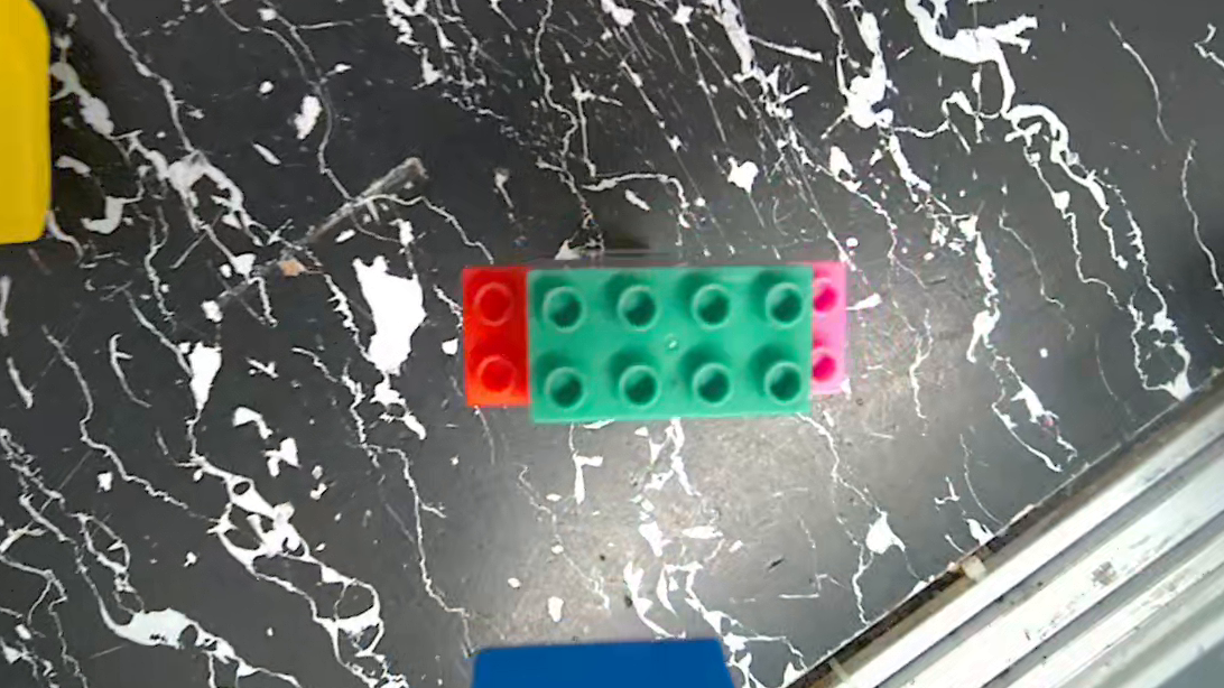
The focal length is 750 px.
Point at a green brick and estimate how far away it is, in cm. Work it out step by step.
Position in the image: (651, 342)
Edges: (529, 345), (810, 342)
Size in pixels = √((810 − 529)² + (345 − 342)²) = 281 px
Actual size ≈ 6.1 cm
Distance from the camera = focal length × actual size / size in pixels = 750 × 6.1 / 281 = 16.3 cm
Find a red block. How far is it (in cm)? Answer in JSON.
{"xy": [494, 286], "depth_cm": 17.9}
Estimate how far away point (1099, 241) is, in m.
0.313
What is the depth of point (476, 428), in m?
0.299
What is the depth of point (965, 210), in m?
0.306
